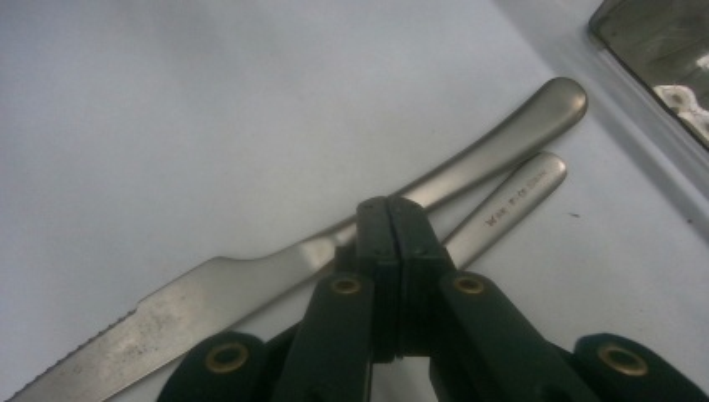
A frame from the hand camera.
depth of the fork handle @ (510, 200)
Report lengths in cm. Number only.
11.8
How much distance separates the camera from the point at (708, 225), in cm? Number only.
11.9
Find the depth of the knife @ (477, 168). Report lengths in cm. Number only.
12.1
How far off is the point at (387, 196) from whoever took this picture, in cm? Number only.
11.4
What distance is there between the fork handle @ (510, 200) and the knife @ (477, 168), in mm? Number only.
15
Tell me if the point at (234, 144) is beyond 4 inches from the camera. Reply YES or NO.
YES
